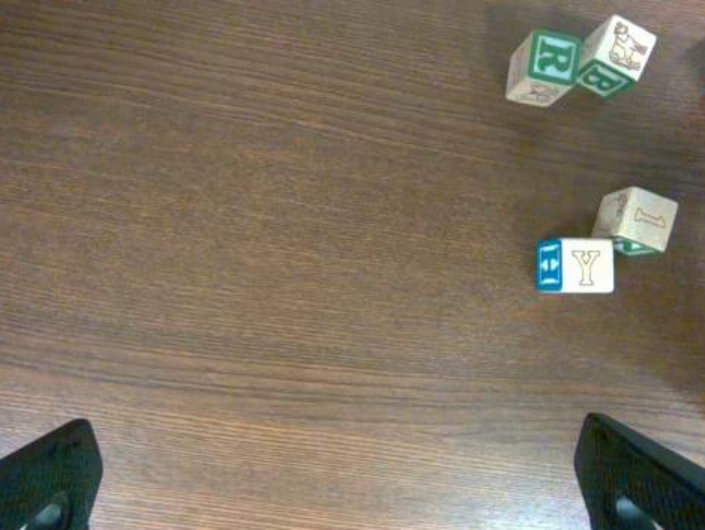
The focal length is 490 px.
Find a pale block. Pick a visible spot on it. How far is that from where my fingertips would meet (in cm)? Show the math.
Where the fingertips would meet: pixel (336, 444), depth: about 9.5 cm
Pale block: pixel (575, 260), depth: about 27.2 cm
Ahead = object depth - fingertip depth = 27.2 - 9.5 = 17.7 cm
Right of the fingertips: about 13.2 cm
Down from the fingertips: about -4.0 cm
Distance = sqrt(ahead^2 + right^2 + down^2) = sqrt(17.7^2 + 13.2^2 + (-4.0)^2) = 22.4 cm
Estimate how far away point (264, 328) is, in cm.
28.8
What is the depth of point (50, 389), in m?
0.276
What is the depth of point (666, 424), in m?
0.302
